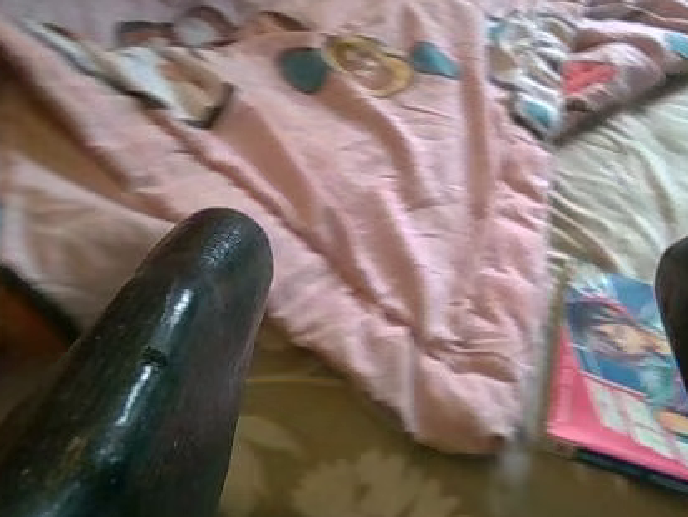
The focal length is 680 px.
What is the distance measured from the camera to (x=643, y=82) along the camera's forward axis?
2.090ft

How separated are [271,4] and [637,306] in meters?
0.454

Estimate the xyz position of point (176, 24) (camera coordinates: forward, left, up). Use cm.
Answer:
(62.1, 15.2, 21.4)

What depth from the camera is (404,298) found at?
15.75 inches

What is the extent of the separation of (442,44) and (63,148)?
33.2cm

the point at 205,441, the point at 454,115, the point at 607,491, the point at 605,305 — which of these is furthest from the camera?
the point at 454,115

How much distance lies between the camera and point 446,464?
1.182ft

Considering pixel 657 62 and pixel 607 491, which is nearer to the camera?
pixel 607 491

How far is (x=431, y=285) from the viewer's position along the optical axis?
0.408 metres

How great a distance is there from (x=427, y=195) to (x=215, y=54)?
208 millimetres

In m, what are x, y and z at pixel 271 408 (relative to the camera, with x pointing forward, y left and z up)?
(0.375, 0.038, -0.081)

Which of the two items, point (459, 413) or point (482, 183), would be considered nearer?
point (459, 413)

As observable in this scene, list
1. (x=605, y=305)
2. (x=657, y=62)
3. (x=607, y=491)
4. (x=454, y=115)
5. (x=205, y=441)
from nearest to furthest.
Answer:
(x=205, y=441) → (x=607, y=491) → (x=605, y=305) → (x=454, y=115) → (x=657, y=62)

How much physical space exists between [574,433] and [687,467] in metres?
0.063

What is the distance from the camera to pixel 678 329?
9.2cm

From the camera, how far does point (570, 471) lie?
354 mm

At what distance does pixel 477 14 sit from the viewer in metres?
0.605

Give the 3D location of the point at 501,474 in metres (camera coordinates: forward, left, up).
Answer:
(0.357, -0.083, -0.115)

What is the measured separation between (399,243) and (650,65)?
399mm

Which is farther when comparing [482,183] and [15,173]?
[482,183]

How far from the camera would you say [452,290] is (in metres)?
0.411

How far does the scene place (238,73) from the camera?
504 millimetres

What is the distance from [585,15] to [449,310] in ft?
1.591
